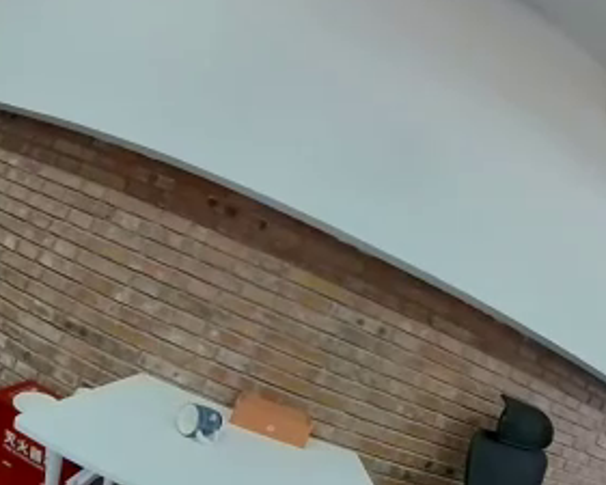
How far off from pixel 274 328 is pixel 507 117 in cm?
121.2

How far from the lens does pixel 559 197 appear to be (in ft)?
3.638

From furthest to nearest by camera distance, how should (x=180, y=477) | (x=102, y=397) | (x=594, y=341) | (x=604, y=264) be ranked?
1. (x=604, y=264)
2. (x=594, y=341)
3. (x=102, y=397)
4. (x=180, y=477)

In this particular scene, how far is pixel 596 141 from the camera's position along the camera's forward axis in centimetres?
121.0

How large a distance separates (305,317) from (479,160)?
0.845 meters

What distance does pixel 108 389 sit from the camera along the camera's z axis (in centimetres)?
74.4

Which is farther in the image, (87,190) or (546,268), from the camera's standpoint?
(87,190)

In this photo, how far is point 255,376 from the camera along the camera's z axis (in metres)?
1.008

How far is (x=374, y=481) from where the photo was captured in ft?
2.998

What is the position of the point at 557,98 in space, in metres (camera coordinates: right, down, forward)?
(1.098, -0.742, 1.246)

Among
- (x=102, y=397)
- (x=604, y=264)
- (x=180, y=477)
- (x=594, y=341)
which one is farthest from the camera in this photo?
(x=604, y=264)

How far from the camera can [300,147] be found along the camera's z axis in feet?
3.508

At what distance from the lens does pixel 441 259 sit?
1.005 m

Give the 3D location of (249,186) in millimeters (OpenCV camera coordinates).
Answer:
(-162, -171, 1028)

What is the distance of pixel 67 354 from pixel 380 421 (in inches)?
44.42

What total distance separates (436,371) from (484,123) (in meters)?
0.963

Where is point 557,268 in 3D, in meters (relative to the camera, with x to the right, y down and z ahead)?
(0.958, 0.043, 1.031)

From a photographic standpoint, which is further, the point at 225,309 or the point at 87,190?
the point at 87,190

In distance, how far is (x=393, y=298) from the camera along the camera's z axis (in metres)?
1.101

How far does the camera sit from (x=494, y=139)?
114.5 centimetres

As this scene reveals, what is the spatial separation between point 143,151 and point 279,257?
579 mm

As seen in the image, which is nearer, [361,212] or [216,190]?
[361,212]

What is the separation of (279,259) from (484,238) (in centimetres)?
70.5
